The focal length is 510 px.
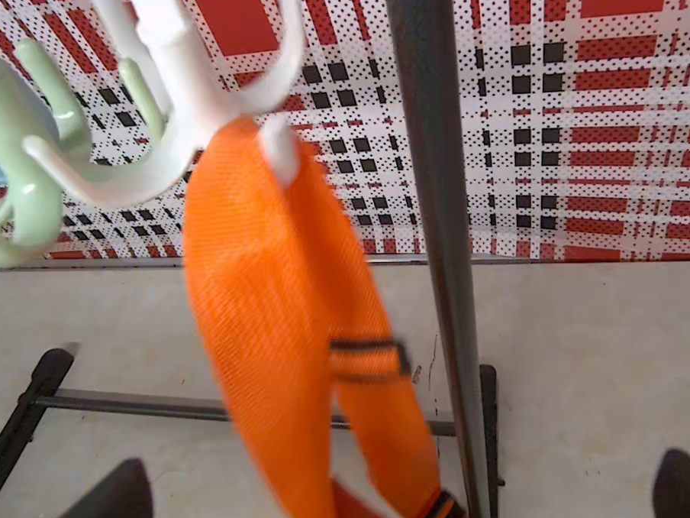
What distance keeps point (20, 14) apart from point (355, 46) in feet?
1.164

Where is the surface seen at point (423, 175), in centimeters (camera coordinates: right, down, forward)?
(2.4, -2.3, 14.9)

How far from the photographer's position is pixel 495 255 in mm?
688

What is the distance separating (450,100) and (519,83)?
415 mm

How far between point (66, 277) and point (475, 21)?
2.419 ft

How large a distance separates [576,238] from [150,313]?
1.952ft

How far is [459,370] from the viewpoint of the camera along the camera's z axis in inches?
9.25

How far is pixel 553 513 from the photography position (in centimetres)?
48.3

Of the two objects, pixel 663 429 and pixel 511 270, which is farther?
pixel 511 270

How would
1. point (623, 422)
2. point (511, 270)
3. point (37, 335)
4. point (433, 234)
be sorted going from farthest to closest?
1. point (37, 335)
2. point (511, 270)
3. point (623, 422)
4. point (433, 234)

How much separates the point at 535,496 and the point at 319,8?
0.477 metres

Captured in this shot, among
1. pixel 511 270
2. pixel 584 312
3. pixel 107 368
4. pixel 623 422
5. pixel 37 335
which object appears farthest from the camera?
pixel 37 335

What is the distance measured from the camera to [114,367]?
731 mm

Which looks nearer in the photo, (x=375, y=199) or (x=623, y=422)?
(x=623, y=422)

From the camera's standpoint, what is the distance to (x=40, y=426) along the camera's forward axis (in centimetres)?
70.7

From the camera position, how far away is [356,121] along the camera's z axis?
1.905ft

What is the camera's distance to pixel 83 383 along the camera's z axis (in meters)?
0.731

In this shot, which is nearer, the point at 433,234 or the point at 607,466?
the point at 433,234

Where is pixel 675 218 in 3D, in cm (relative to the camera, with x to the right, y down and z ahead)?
(38.9, -4.5, 56.9)

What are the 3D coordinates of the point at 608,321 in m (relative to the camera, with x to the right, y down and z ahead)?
(0.304, 0.065, 0.573)

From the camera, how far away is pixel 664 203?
560mm

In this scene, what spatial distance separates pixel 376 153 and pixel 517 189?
0.582ft

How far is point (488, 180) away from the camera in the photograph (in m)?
0.609
